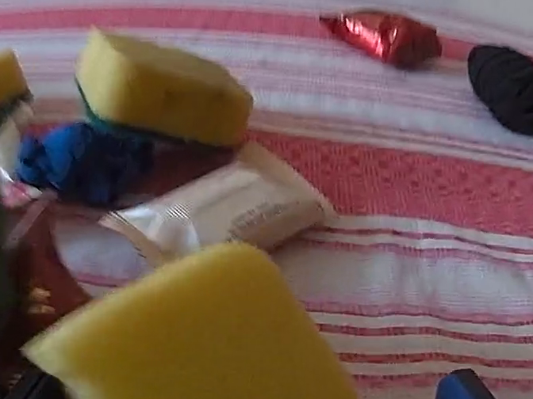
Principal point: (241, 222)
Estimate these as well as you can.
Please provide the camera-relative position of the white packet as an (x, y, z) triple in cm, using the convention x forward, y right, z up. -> (17.2, -0.4, 1.0)
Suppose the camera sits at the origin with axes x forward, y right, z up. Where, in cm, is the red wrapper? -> (28.5, 8.6, 12.6)
